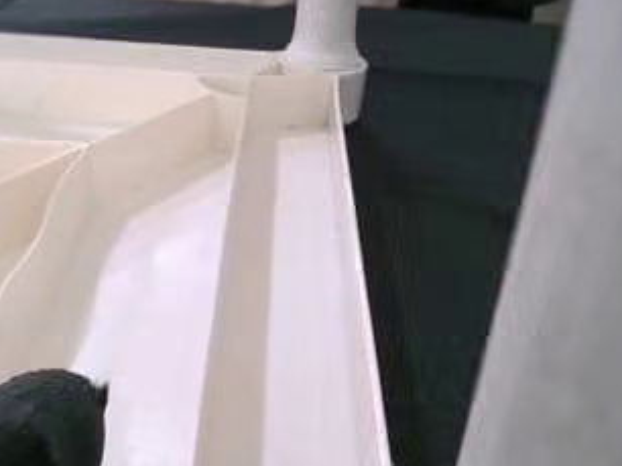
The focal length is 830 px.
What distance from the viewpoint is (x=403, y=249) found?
37.1 cm

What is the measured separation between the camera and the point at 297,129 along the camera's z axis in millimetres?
432

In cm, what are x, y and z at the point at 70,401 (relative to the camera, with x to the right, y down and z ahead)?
(-2.6, 1.8, 8.9)

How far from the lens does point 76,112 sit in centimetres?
42.3

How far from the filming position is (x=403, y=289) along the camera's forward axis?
0.335 m

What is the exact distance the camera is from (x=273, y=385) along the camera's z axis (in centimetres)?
24.6

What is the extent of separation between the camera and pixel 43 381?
0.297 feet

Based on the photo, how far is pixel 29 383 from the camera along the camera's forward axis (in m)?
0.089

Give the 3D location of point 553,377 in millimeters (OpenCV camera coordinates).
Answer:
(17, 10, 57)

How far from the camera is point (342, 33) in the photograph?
1.458ft

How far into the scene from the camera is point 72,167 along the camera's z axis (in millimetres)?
331
